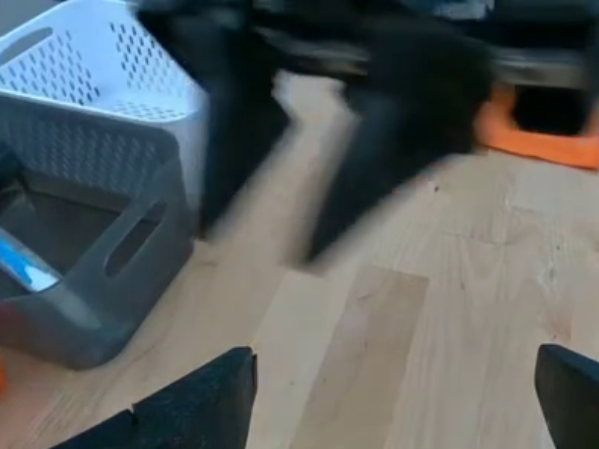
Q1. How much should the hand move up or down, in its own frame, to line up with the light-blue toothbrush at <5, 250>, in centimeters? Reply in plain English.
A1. The up/down offset of the light-blue toothbrush at <5, 250> from the tool axis, in the tool frame, is 3.3 centimeters down.

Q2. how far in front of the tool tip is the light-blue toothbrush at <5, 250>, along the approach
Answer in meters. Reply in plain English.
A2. Only counting the approach direction, the light-blue toothbrush at <5, 250> is forward of the fingertip plane by 0.194 meters.

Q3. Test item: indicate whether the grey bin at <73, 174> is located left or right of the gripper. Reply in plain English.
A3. In the photo, the grey bin at <73, 174> is found to the left of the gripper.

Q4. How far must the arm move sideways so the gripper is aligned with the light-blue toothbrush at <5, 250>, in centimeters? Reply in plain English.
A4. Measured sideways from the fingers, the position of the light-blue toothbrush at <5, 250> is 22.5 centimeters left.

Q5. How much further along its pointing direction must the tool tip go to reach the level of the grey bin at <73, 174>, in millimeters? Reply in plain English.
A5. In the gripper's forward direction, the gap from the tips to the grey bin at <73, 174> measures 278 millimeters.

